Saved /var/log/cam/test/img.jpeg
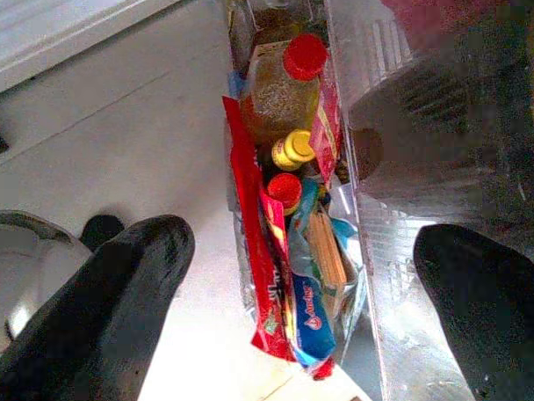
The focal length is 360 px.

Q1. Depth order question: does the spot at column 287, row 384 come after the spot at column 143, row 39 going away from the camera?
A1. yes

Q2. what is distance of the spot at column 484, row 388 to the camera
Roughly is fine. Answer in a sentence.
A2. It's about 7 cm away.

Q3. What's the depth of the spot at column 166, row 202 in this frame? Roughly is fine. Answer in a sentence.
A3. The depth is 63 cm.

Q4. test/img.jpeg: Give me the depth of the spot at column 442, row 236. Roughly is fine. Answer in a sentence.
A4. Its depth is about 9 cm.

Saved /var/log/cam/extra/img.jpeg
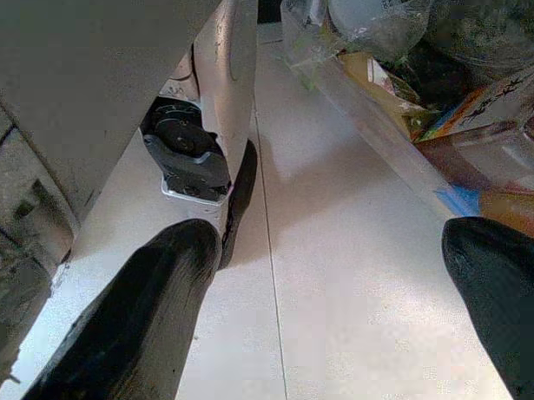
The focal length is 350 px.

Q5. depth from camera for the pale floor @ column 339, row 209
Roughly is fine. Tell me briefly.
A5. Roughly 54 cm.

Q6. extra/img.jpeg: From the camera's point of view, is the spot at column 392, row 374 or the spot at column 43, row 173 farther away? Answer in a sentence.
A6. I'd go with the spot at column 392, row 374.

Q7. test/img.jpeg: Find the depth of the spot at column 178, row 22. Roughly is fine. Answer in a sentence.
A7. Its depth is about 62 cm.

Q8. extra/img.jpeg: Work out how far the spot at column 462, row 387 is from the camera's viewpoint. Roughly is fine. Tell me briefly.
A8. Estimated at 52 cm.

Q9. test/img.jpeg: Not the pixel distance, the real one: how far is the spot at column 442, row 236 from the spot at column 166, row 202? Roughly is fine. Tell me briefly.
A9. approx 58 cm

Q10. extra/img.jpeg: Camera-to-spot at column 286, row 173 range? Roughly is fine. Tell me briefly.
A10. Somewhere near 56 cm.

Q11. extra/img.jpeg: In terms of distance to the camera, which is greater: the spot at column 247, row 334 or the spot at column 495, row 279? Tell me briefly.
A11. The spot at column 247, row 334.

